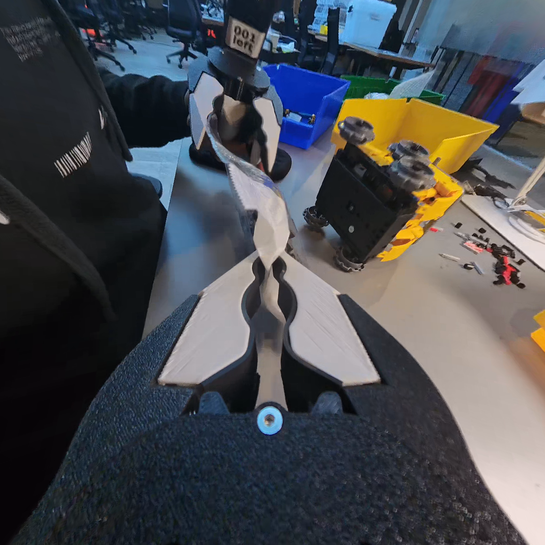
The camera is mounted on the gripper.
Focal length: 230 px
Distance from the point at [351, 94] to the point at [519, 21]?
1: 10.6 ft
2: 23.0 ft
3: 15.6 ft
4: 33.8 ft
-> 3: 15.6 ft
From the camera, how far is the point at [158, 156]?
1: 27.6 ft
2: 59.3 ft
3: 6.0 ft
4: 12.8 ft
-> 3: 6.0 ft
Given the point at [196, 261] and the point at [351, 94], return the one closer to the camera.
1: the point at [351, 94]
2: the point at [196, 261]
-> 2: the point at [196, 261]
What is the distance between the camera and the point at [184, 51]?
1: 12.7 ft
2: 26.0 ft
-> 1: 12.7 ft
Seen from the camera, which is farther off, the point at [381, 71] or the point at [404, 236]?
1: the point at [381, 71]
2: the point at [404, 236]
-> 1: the point at [381, 71]
